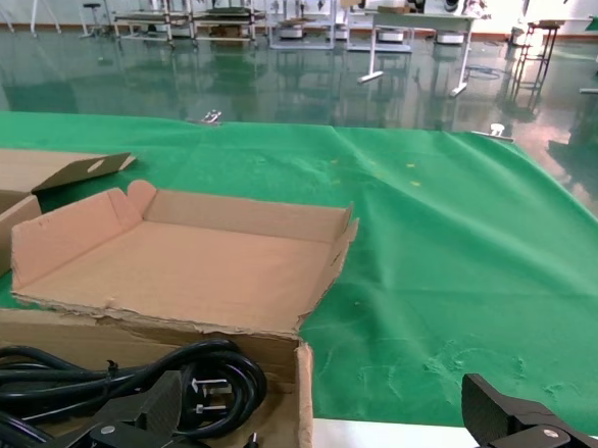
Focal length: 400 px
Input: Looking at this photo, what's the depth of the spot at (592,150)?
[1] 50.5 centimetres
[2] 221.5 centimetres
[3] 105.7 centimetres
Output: 2
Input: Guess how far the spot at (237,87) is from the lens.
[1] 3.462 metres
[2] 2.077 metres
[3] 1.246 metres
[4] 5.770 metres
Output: 1
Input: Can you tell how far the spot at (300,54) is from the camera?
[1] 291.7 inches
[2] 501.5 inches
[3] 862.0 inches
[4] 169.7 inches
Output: 4
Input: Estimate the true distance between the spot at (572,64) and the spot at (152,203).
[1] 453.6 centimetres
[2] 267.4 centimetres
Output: 1
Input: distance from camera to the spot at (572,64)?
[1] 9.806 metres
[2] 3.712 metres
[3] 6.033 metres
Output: 2
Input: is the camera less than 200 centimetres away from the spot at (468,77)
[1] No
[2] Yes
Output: 1
